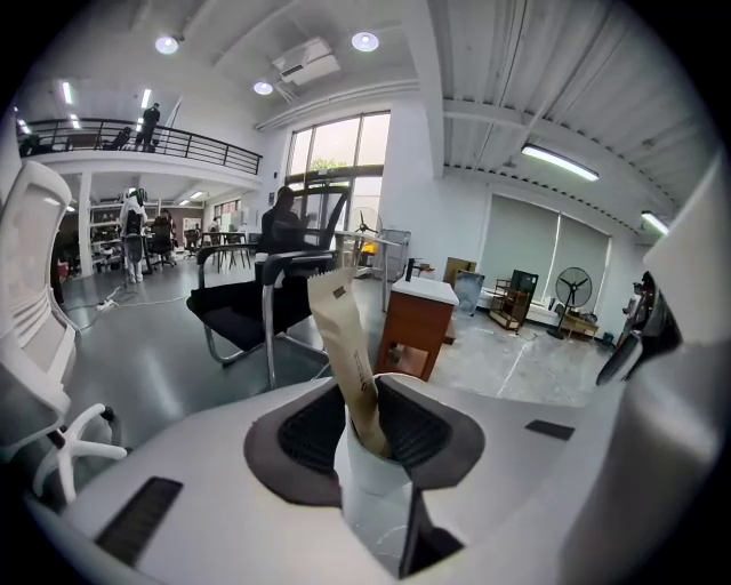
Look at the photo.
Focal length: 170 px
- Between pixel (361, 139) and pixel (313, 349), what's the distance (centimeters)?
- Just about 516 cm.
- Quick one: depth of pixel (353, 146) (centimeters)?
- Its depth is about 383 cm.
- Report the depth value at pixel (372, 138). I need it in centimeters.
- Around 357 cm.
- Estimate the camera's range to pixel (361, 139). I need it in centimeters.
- Close to 369 cm.
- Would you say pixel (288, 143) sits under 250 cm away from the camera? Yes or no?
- no
